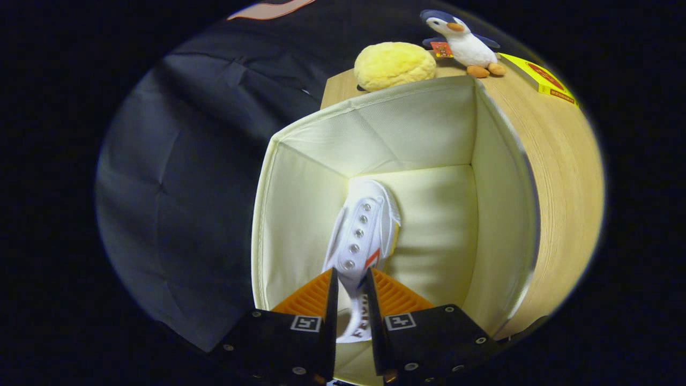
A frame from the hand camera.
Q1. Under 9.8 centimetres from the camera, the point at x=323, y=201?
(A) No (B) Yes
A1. A

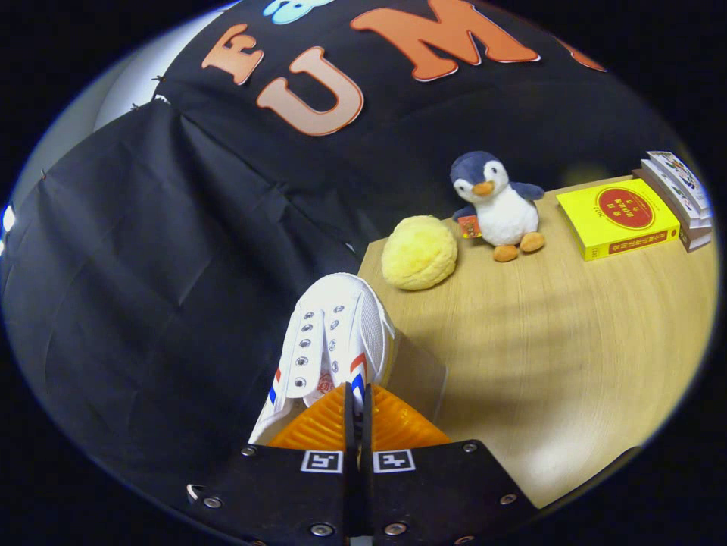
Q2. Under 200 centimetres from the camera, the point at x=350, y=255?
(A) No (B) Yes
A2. B

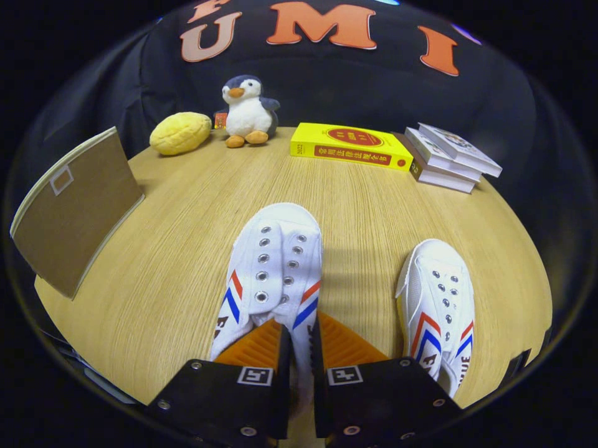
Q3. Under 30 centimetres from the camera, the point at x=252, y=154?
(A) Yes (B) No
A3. B

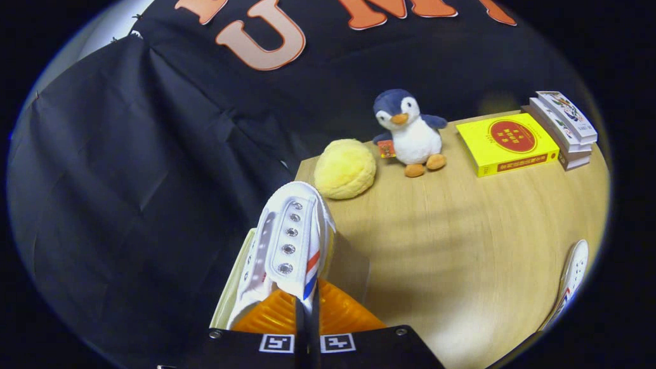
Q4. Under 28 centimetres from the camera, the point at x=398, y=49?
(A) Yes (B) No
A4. B

